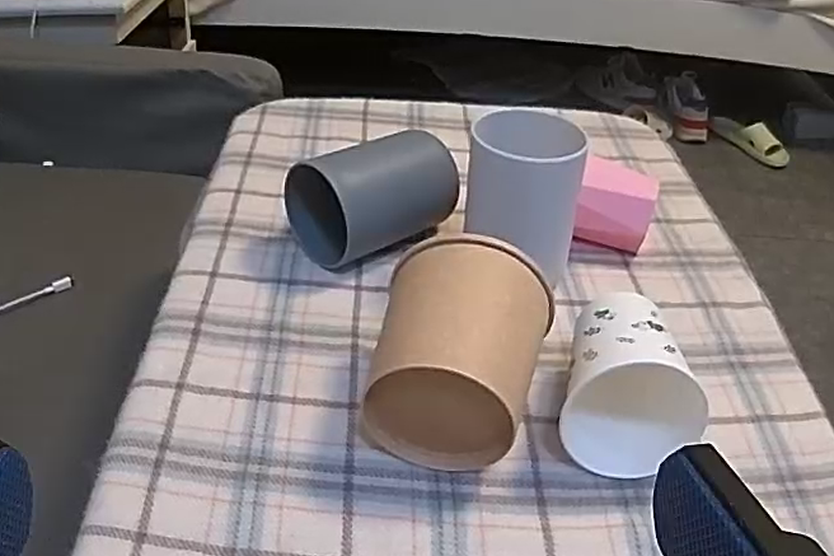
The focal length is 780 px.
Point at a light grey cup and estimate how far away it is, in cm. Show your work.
Position in the image: (525, 182)
Edge pixels: (467, 182), (577, 203)
Apparent size = √((577 - 467)² + (203 - 182)²) = 112 px
Physical size ≈ 6.6 cm
Depth = focal length × physical size / apparent size = 780 × 6.6 / 112 = 46.0 cm
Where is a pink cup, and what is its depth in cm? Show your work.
Position in the image: (614, 201)
Edge pixels: (606, 249), (626, 165)
Apparent size = √((626 - 606)² + (249 - 165)²) = 86 px
Physical size ≈ 6.0 cm
Depth = focal length × physical size / apparent size = 780 × 6.0 / 86 = 54.4 cm
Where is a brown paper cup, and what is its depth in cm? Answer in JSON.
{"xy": [459, 351], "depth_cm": 33.5}
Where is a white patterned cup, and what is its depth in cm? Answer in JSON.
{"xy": [631, 386], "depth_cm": 33.9}
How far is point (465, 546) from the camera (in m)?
0.33
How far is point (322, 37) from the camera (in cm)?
204.4
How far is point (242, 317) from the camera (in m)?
0.46
